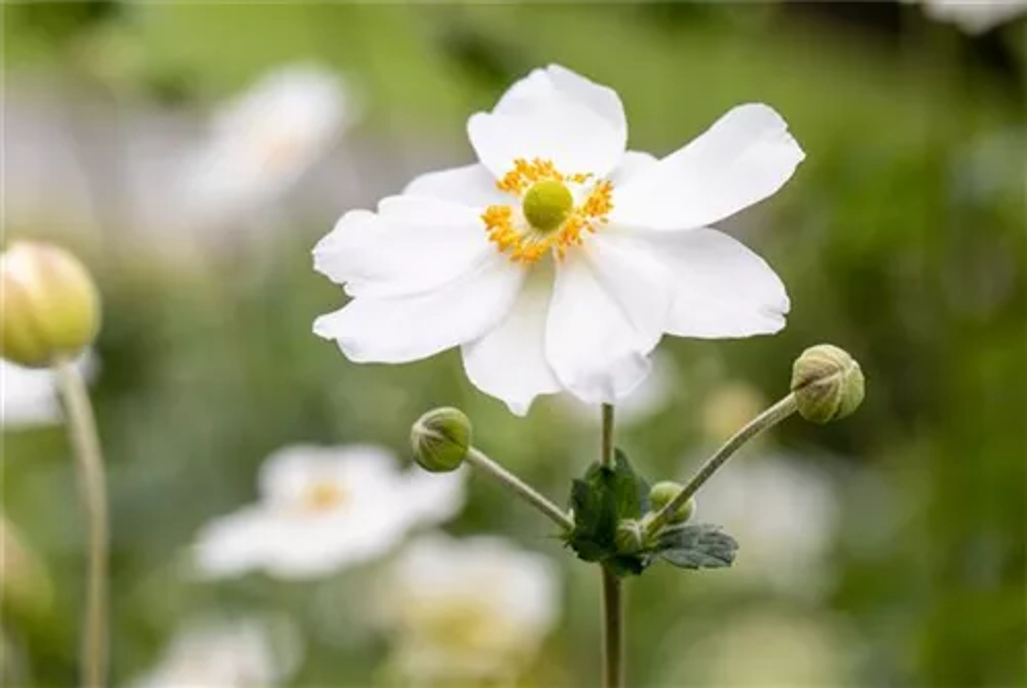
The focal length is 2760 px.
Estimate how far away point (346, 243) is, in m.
0.402
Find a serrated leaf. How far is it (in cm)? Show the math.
Location: (697, 547)
Opposite edges: (660, 545), (736, 549)
Apparent size = sqrt((736 - 660)^2 + (549 - 545)^2) = 76 px
Physical size ≈ 1.0 cm
Distance from the camera = focal length * physical size / apparent size = 2760 * 1.0 / 76 = 36.3 cm
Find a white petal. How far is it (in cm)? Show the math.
Location: (426, 317)
Opposite edges: (317, 333), (520, 284)
Apparent size = sqrt((520 - 317)^2 + (333 - 284)^2) = 209 px
Physical size ≈ 3.0 cm
Distance from the camera = focal length * physical size / apparent size = 2760 * 3.0 / 209 = 39.6 cm
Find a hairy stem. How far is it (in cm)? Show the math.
Location: (724, 459)
Opposite edges: (645, 530), (793, 395)
Apparent size = sqrt((793 - 645)^2 + (530 - 395)^2) = 200 px
Physical size ≈ 2.7 cm
Distance from the camera = focal length * physical size / apparent size = 2760 * 2.7 / 200 = 37.3 cm
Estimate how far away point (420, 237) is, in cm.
41.1
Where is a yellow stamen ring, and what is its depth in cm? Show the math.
Location: (545, 212)
Opposite edges: (485, 228), (613, 189)
Apparent size = sqrt((613 - 485)^2 + (228 - 189)^2) = 134 px
Physical size ≈ 2.0 cm
Distance from the camera = focal length * physical size / apparent size = 2760 * 2.0 / 134 = 41.2 cm
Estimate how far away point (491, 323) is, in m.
0.400
